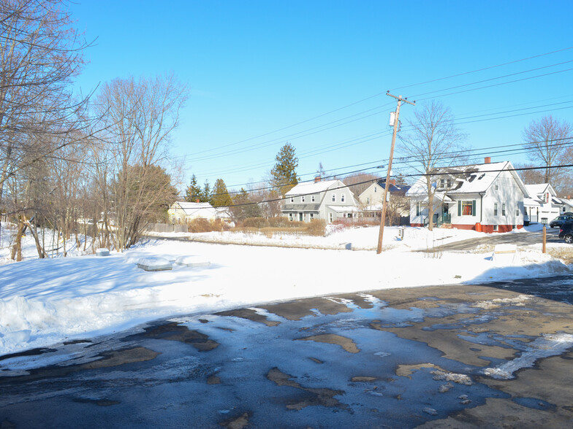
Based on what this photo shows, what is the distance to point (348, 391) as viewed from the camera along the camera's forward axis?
566 centimetres

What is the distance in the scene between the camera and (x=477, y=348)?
7.84 meters

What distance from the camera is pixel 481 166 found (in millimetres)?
56849

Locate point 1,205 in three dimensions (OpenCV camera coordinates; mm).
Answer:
(-15105, -483, 23981)

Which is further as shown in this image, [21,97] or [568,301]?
[568,301]

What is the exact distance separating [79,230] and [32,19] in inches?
1800

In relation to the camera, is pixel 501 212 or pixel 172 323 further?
pixel 501 212

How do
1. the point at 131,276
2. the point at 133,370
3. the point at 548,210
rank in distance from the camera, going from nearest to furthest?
the point at 133,370, the point at 131,276, the point at 548,210

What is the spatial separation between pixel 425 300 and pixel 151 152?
32.4 meters

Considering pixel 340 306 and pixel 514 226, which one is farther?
pixel 514 226

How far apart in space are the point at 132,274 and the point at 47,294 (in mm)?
3284

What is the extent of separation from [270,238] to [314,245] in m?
9.40

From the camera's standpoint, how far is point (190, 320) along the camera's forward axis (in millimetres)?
10175

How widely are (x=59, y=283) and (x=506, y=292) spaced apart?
14.6m

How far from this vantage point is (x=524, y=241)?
39554 millimetres

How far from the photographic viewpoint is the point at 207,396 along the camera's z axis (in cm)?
548

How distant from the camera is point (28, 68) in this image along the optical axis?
1097 centimetres

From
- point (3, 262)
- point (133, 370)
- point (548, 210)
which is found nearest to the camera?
point (133, 370)

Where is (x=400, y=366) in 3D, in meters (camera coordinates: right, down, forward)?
(1.71, 2.28, 6.75)

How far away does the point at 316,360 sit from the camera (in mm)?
7041

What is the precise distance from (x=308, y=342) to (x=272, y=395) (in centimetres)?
276

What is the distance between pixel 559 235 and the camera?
38.3 metres

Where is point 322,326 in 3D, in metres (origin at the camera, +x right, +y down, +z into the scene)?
(0.77, 2.39, 9.61)
